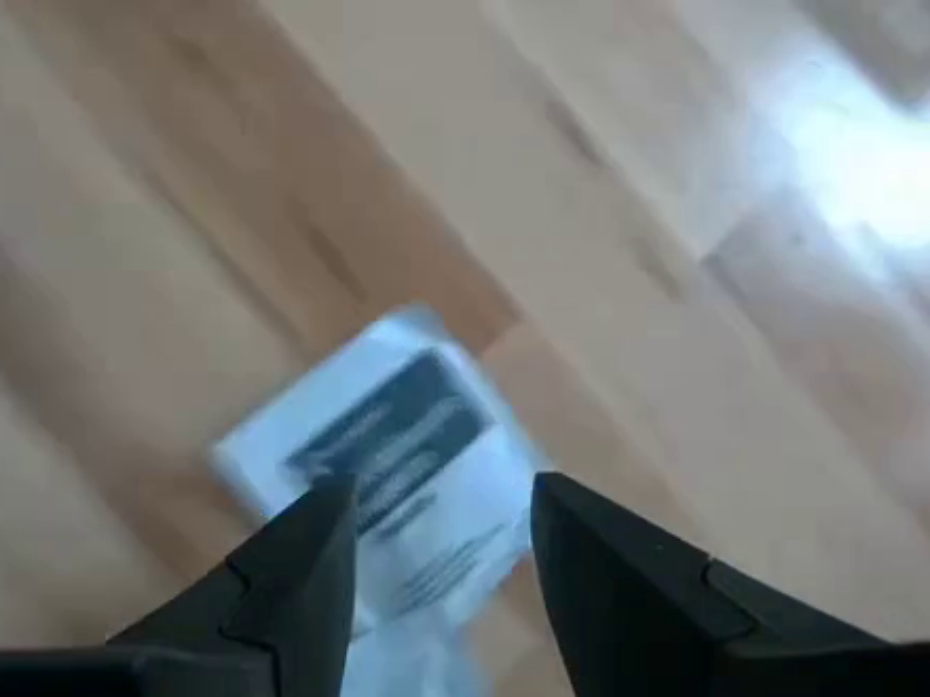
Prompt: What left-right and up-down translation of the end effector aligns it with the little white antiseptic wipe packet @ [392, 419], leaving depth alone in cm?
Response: 1.0 centimeters to the left, 0.2 centimeters up.

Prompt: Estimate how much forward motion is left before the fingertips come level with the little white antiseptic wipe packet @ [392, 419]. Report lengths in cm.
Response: 2.7 centimeters.

